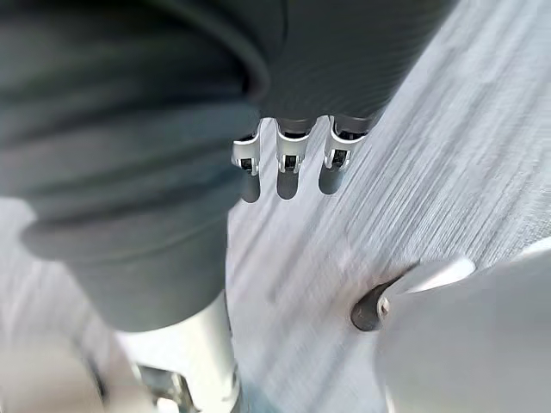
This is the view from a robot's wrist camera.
1. farther from camera: pixel x=512, y=54 or pixel x=519, y=291?
Pixel x=512, y=54
2. Which one is more in the foreground, pixel x=286, y=335 or pixel x=374, y=115?
Pixel x=374, y=115
3. Judge whether pixel x=197, y=251 lies more than 0.08 metres away from the camera. Answer yes or no.
No
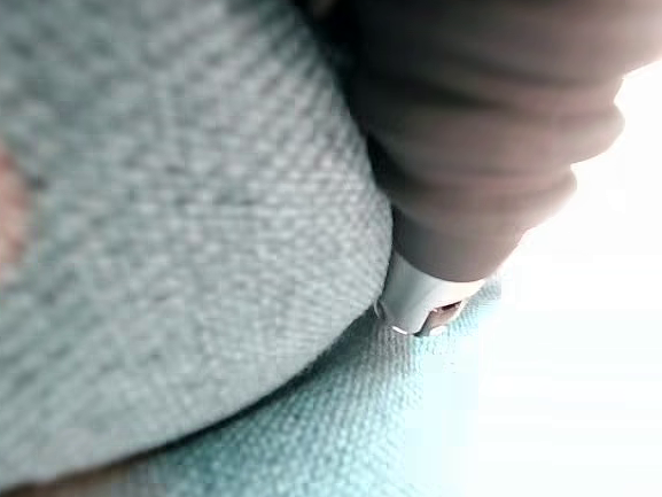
4. Judge whether pixel x=430, y=130 lies more than 0.04 metres away from the camera. Answer yes or no.
Yes
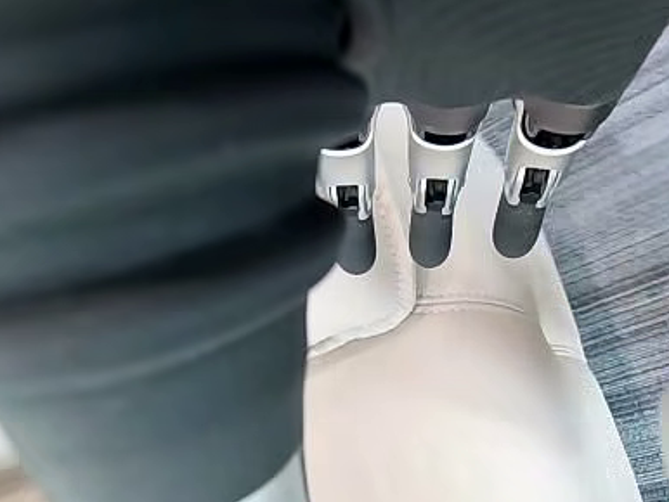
5. Judge whether pixel x=219, y=244 lies more than 0.11 metres away from the camera. Answer yes or no.
No
